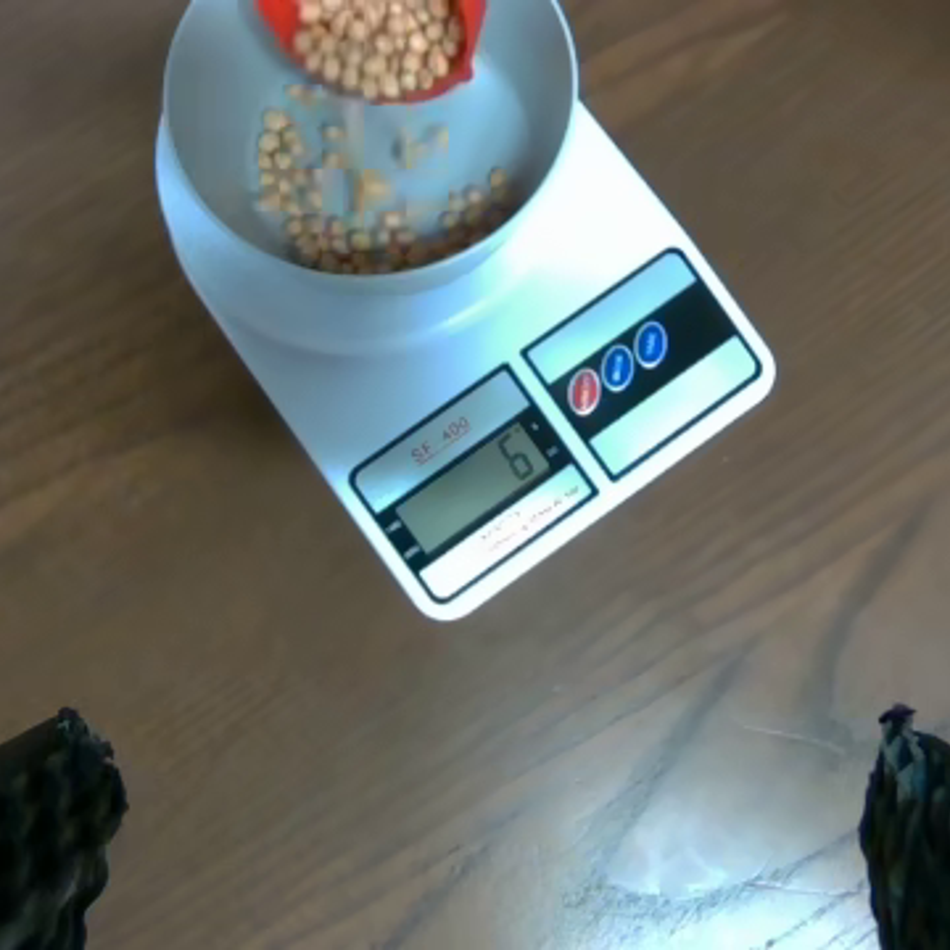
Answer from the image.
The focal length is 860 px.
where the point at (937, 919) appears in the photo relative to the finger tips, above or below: below
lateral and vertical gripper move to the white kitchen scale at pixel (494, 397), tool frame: 0.1 centimetres to the left, 3.4 centimetres down
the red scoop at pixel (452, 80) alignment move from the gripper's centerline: 1.2 centimetres to the left, 6.6 centimetres up
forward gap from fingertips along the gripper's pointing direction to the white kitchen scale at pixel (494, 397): 20.7 centimetres
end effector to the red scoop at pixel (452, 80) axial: 19.3 centimetres
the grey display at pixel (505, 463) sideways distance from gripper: 0.3 centimetres to the right
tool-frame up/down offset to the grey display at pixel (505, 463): 5.4 centimetres down
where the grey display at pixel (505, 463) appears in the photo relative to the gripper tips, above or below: above
